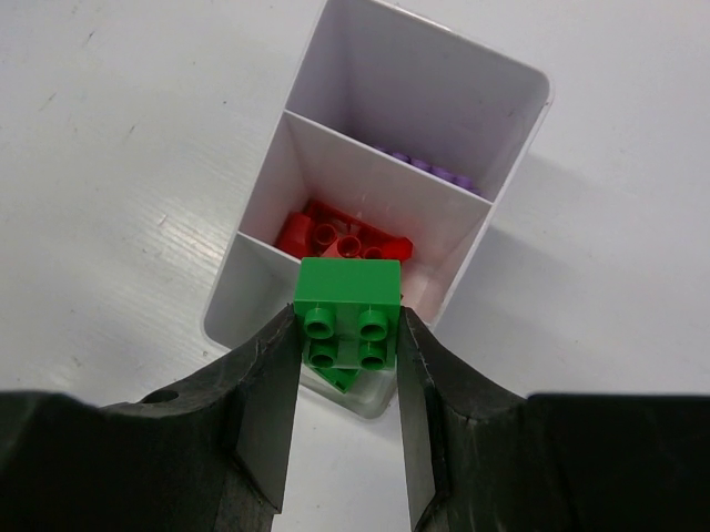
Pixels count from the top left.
- From the camera, how far is the spot at column 627, row 248? Answer in a sentence.
- The spot at column 627, row 248 sits about 28.7 cm away.
- How far off is the spot at column 444, row 184 from whoever took this picture? Tell me briefly.
- Roughly 17.2 cm.
- Which of these two is further from the camera: the spot at column 421, row 146, the spot at column 193, row 41? Answer in a sentence.
- That's the spot at column 193, row 41.
